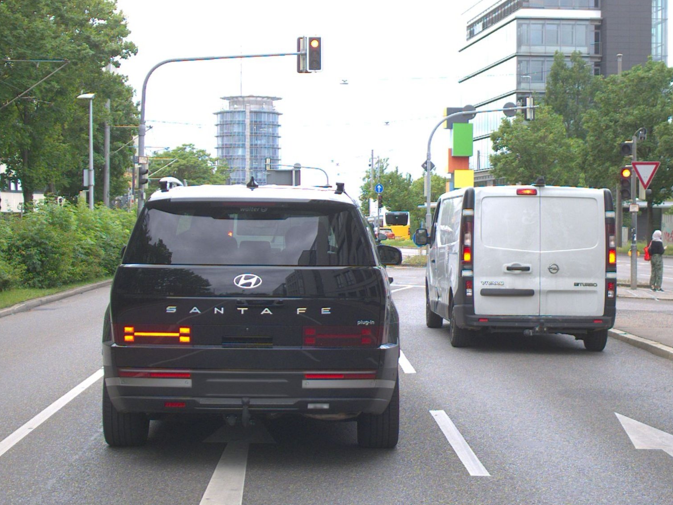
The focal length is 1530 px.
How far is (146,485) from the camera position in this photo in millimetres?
8719

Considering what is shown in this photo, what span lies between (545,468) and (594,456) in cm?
71

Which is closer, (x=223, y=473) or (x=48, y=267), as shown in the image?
(x=223, y=473)

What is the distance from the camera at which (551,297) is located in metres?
17.3

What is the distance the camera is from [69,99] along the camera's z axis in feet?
207

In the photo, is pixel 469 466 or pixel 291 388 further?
pixel 469 466

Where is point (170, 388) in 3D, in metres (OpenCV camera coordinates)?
(-0.94, 0.77, 8.75)

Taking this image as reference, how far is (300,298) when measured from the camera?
871 cm

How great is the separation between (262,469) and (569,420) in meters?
3.33

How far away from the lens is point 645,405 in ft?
42.1

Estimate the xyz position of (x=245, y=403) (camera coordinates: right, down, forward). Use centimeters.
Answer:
(-52, 86, 877)

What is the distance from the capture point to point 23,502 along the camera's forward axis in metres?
8.16

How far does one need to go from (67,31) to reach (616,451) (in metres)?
53.2

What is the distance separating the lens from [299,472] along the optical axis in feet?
30.1

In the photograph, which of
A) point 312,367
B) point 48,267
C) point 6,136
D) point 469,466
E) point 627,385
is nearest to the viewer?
point 312,367

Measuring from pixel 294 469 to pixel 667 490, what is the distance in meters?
2.21

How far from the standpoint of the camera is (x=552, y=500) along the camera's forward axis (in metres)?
8.38

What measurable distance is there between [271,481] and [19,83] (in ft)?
165

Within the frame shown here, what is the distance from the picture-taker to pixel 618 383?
1447 cm

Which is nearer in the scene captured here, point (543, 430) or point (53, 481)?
point (53, 481)

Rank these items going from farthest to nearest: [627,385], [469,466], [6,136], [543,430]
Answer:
[6,136]
[627,385]
[543,430]
[469,466]

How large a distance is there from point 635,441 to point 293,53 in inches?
1258

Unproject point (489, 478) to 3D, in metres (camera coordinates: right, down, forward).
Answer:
(0.90, 1.32, 9.04)
